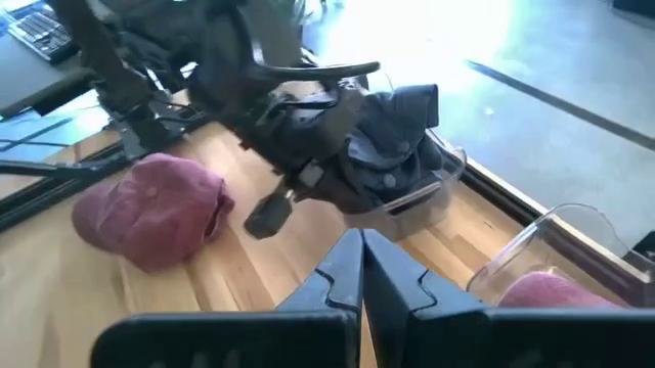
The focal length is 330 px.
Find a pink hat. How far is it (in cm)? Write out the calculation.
Location: (148, 216)
Edges: (95, 245), (221, 178)
Size in the image = √((221 − 95)² + (245 − 178)²) = 143 px
True size ≈ 22.2 cm
Distance from the camera = focal length × true size ÷ size in the image = 330 × 22.2 ÷ 143 = 51.2 cm
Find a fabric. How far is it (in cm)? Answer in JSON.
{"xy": [542, 290], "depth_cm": 33.4}
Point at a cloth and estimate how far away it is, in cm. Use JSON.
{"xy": [394, 153], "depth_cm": 41.5}
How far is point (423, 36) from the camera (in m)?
2.46
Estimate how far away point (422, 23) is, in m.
2.61
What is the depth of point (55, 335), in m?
0.46
